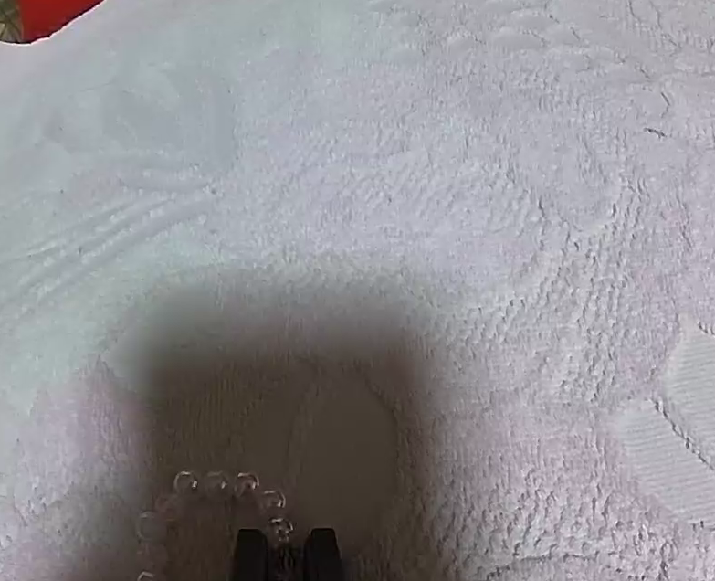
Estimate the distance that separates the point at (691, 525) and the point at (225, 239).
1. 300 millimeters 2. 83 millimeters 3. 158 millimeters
3
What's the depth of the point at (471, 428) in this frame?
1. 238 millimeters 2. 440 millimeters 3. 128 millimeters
3
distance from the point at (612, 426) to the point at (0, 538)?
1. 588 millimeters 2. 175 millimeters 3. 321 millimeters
2
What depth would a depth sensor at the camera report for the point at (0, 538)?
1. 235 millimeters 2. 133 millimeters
2
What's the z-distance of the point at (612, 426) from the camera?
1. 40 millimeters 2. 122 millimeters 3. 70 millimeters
2
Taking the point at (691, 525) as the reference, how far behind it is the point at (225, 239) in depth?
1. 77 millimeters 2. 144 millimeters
1
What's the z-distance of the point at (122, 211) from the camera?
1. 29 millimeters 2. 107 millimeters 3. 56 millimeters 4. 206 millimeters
4
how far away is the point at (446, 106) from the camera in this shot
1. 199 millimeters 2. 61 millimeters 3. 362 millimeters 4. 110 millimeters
1
